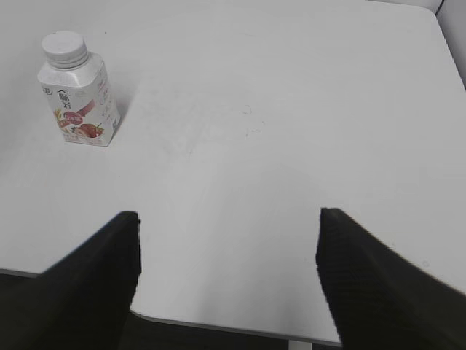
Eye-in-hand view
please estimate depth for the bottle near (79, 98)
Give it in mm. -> 374
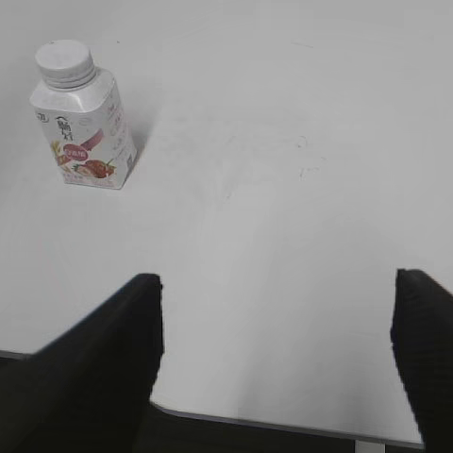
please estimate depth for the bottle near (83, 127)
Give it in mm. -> 374
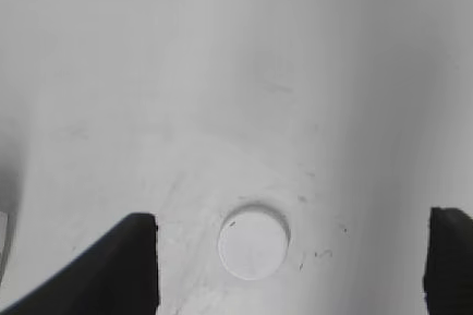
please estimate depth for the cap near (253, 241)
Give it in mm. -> 303
